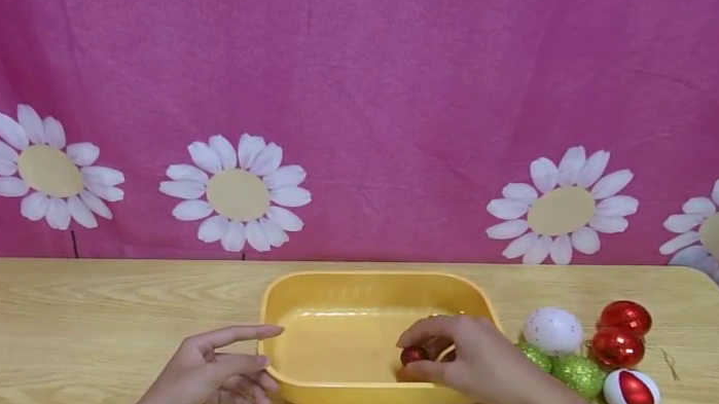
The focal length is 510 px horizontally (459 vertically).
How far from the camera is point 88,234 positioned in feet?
2.103

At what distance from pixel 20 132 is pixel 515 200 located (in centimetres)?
58.6

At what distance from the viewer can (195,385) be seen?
0.418 m

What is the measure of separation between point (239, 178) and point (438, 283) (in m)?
0.273

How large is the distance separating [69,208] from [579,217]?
64.2 cm

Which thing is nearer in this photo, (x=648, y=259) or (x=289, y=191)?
(x=289, y=191)

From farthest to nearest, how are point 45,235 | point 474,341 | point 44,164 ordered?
point 45,235 → point 44,164 → point 474,341

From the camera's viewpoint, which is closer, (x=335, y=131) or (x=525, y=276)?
(x=335, y=131)

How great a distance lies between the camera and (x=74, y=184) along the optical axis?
595 mm

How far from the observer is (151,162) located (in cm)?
57.6

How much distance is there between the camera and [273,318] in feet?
1.899

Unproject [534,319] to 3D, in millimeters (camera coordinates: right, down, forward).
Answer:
(184, 140, 573)

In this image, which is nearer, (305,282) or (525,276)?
(305,282)

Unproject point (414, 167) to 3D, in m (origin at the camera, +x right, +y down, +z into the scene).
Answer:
(0.063, -0.045, 0.622)

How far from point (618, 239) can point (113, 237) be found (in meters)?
0.656

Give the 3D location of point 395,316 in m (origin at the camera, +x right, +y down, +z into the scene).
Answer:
(0.042, 0.150, 0.613)

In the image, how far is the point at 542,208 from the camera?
665 mm

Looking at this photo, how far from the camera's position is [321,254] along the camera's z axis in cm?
69.2

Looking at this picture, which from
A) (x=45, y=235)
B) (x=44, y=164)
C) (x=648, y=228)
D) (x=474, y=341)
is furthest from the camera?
(x=648, y=228)

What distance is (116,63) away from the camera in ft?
1.630

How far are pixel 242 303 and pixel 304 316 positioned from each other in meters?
0.090

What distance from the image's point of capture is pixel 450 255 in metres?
0.709

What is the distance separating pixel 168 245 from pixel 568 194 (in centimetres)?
50.4
